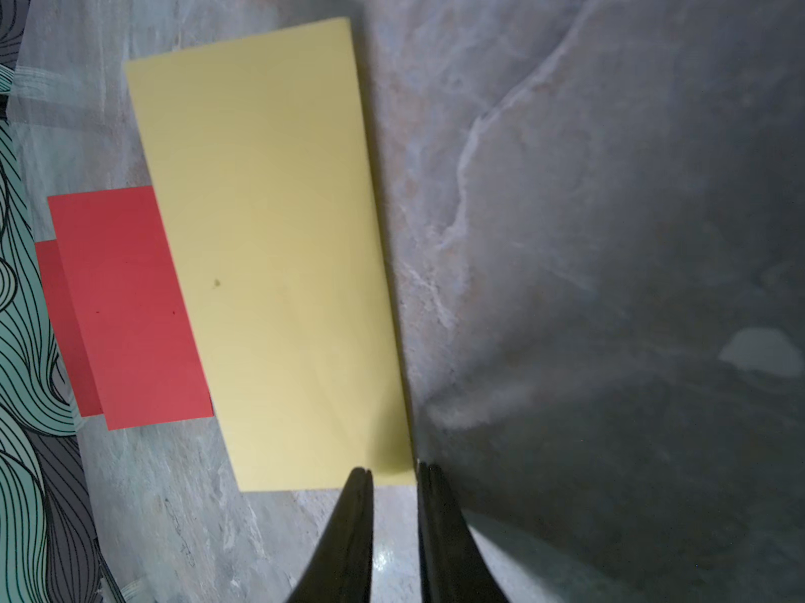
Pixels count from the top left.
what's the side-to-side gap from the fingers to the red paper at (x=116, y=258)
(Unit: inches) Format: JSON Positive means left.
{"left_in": 5.7}
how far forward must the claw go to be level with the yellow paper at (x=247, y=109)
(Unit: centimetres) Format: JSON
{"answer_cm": 3.4}
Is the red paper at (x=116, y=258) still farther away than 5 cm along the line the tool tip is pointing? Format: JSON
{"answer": true}
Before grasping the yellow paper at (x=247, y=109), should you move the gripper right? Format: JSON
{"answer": false}
